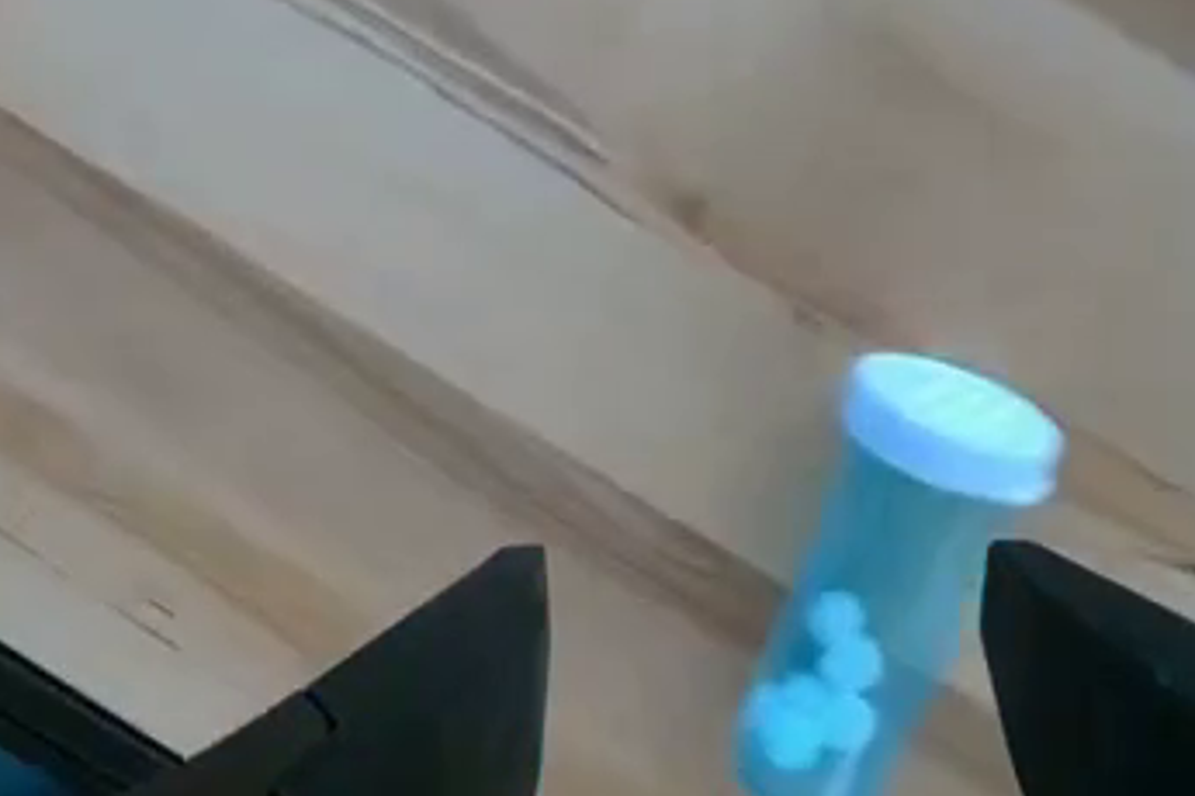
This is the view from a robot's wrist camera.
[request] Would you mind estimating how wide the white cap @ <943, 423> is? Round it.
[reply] I'd say 3 centimetres.
